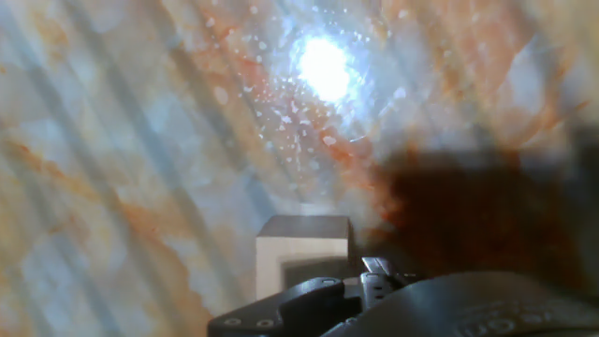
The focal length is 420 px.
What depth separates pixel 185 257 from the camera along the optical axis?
0.913 ft

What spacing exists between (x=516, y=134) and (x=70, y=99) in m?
0.274

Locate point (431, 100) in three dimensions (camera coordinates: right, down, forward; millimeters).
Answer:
(74, -41, 247)

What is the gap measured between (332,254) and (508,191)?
4.53 inches

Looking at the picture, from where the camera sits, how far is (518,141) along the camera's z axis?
0.804ft

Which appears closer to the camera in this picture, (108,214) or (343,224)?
(343,224)

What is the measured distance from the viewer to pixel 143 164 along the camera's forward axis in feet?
0.897

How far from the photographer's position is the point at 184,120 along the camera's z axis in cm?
26.6

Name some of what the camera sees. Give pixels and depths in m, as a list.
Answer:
- small block [303, 253]: 0.217 m

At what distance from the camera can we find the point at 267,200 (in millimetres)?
267

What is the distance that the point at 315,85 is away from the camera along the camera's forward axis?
0.254 meters

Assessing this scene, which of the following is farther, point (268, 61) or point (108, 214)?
point (108, 214)

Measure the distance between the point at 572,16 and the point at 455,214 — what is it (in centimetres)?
12.6

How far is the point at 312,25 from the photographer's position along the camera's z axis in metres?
0.249

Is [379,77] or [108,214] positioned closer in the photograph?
[379,77]

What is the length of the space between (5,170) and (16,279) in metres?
0.076

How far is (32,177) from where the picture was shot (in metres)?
0.283

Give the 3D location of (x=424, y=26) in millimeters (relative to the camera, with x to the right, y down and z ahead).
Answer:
(68, -82, 241)
